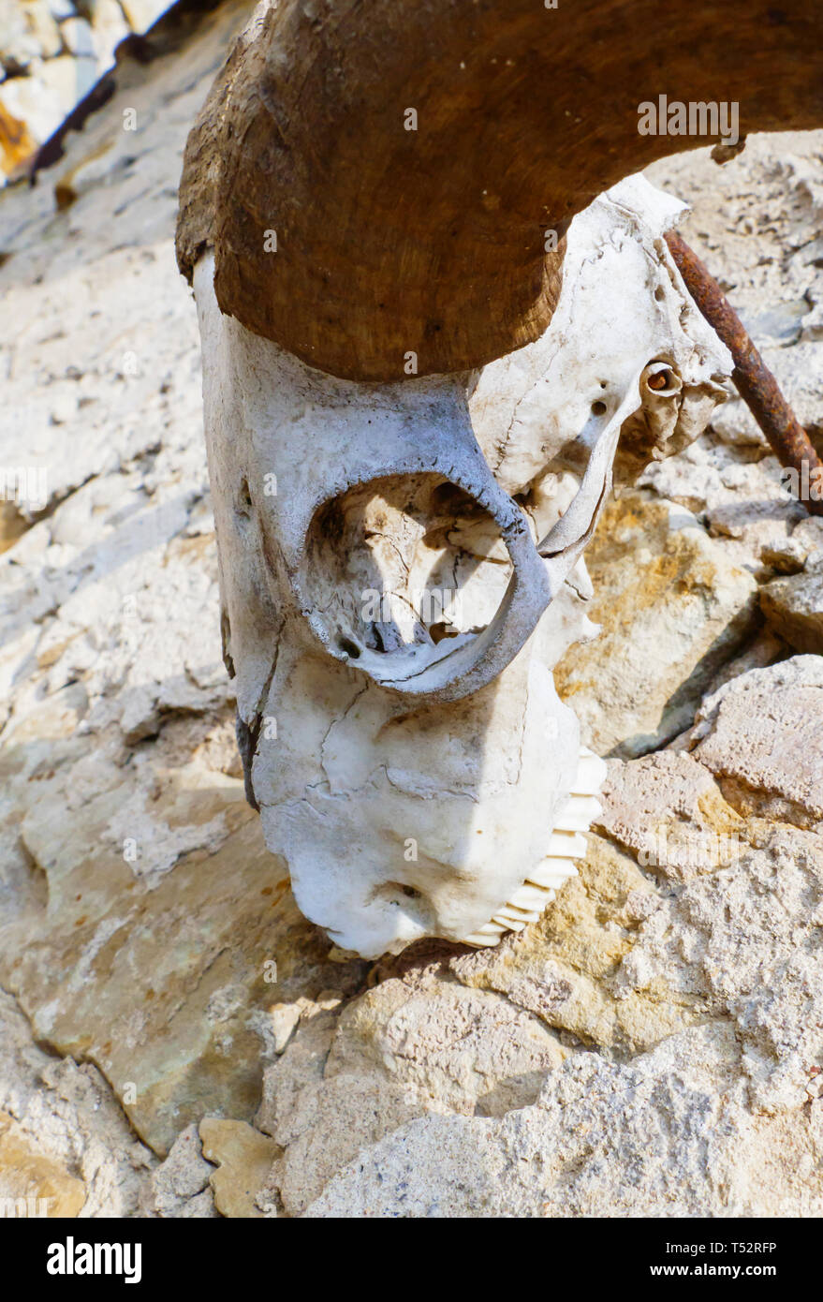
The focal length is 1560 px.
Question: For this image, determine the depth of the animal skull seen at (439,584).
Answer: 379 mm

